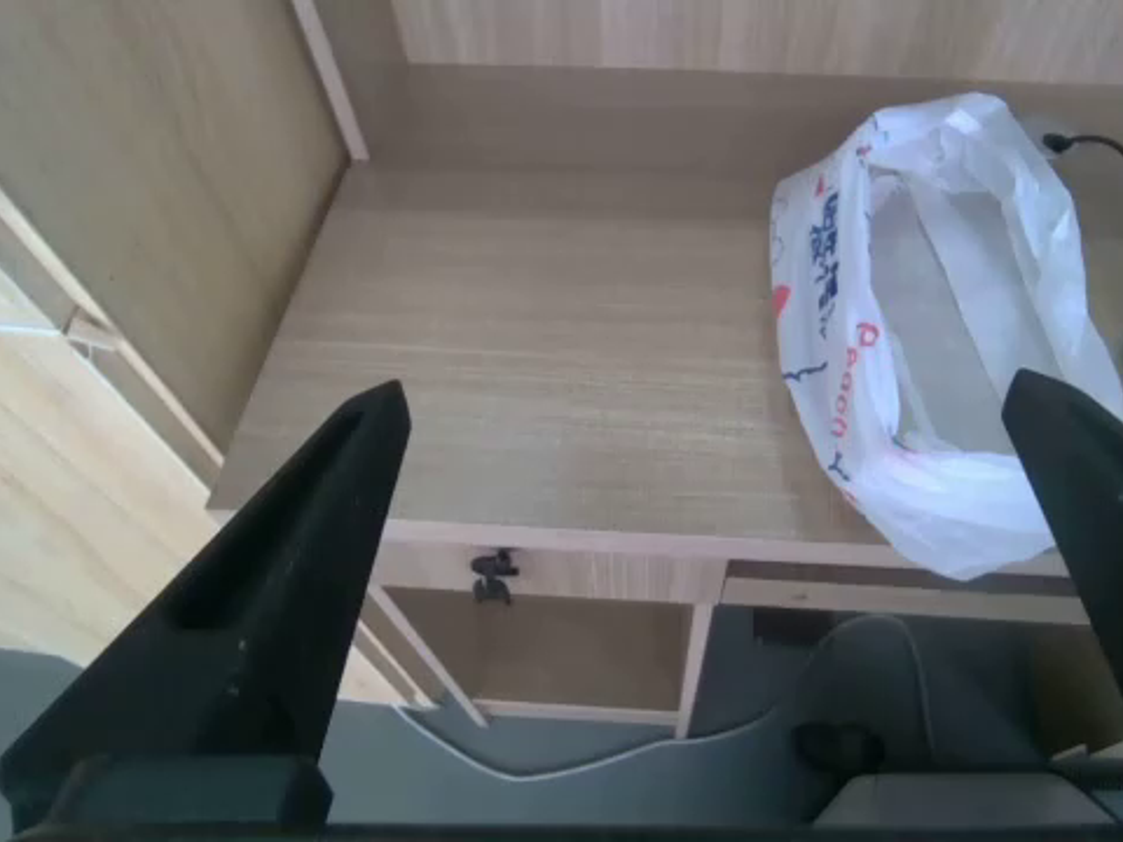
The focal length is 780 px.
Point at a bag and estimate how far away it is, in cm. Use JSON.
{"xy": [929, 300], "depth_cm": 55.4}
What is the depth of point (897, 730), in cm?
106.9
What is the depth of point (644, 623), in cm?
104.3
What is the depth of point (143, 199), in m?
0.436
